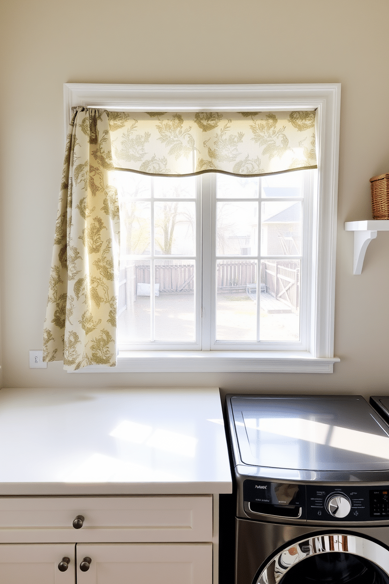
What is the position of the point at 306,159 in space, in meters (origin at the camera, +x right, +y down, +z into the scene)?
(0.51, -0.60, 1.98)

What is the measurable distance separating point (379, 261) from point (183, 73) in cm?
122

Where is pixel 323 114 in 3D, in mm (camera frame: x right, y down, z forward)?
(569, -783, 1922)

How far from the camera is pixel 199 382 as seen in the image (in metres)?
2.08

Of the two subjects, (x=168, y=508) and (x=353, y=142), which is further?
(x=353, y=142)

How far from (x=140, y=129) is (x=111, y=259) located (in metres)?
0.60

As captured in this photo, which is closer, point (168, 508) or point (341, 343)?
point (168, 508)

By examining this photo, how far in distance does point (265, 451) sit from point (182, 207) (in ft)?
3.76

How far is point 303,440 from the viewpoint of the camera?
160cm

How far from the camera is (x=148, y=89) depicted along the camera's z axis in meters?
1.88

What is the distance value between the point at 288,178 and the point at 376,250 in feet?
1.73

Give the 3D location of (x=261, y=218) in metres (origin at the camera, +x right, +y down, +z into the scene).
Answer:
(0.32, -0.35, 2.09)

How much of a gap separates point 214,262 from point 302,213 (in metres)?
0.48

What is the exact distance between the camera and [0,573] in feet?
4.55

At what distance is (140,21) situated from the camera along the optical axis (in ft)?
6.17

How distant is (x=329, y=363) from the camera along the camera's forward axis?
80.4 inches

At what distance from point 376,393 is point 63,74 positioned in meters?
2.03

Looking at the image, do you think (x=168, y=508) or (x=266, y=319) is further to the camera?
(x=266, y=319)

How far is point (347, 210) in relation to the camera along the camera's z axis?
1.98 m

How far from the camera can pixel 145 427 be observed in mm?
1678

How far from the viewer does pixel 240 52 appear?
190 cm
